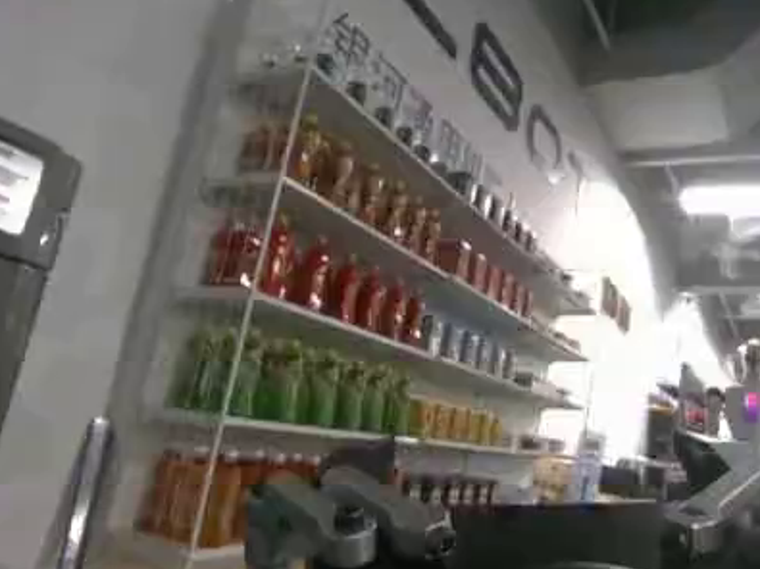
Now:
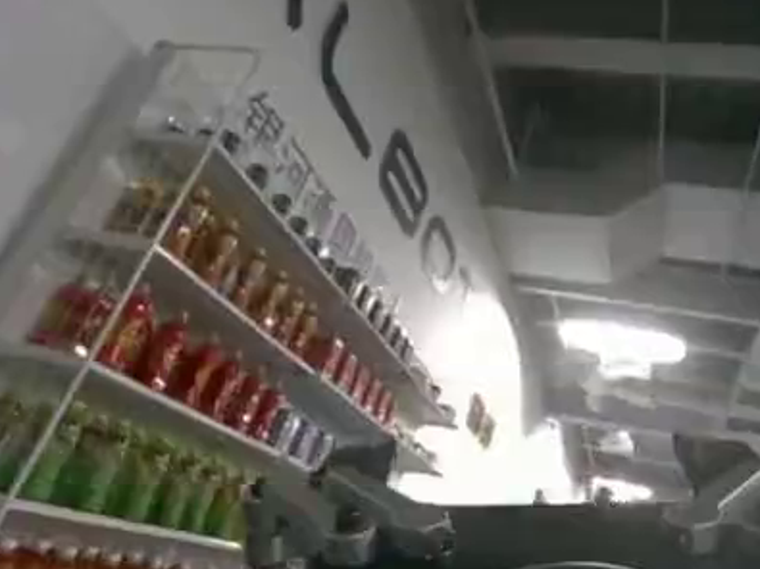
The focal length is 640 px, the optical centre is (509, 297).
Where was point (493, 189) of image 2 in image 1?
[587, 65]
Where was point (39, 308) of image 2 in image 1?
[203, 254]
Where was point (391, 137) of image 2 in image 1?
[474, 31]
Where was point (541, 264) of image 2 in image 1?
[651, 134]
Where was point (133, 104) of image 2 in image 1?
[232, 48]
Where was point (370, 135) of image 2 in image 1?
[453, 33]
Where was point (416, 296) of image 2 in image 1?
[530, 189]
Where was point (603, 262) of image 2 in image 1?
[717, 118]
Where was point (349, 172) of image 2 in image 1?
[440, 78]
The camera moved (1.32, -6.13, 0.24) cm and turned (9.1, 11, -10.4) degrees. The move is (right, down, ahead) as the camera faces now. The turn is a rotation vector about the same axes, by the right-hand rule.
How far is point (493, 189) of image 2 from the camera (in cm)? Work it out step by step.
Match in image 1: (587, 65)
Lens distortion: small
Without the rotation = (587, 65) rotated by (-9.1, -11, 10.4) degrees = (493, 182)
Shift in y = 182 - 189 = -7 px, too small to triangulate
Estimated depth ≈ 510.3 cm
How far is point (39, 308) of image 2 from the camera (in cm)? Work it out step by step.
Match in image 1: (203, 254)
Lens distortion: small
Without the rotation = (203, 254) rotated by (-9.1, -11, 10.4) degrees = (43, 284)
Shift in y = 284 - 308 = -24 px
Pixels from centre = 284 - 297 = -13 px
Depth = (focal length * move down - pixels from centre * move ahead) / shift = (640 * (-6.13) - (-13) * 0.24) / (-24) = (-3923.2 - (-3.12)) / (-24) = -3920.08 / (-24) = 163.3 cm
